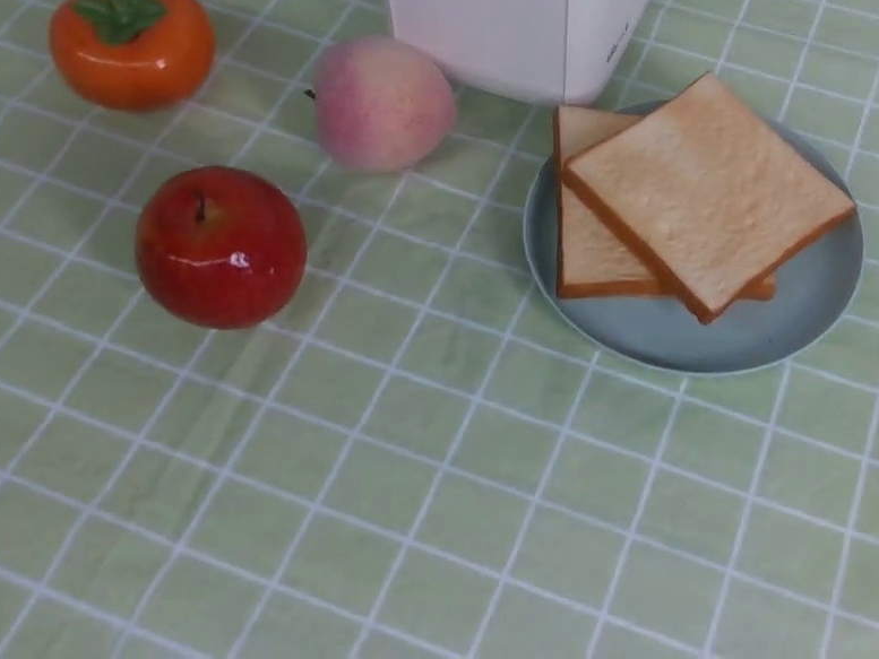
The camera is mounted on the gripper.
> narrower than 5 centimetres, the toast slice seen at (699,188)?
no
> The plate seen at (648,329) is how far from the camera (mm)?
Approximately 543 millimetres.
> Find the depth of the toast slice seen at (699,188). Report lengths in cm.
Roughly 54.9 centimetres from the viewpoint.
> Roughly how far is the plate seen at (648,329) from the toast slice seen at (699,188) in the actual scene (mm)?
My estimate is 81 millimetres.
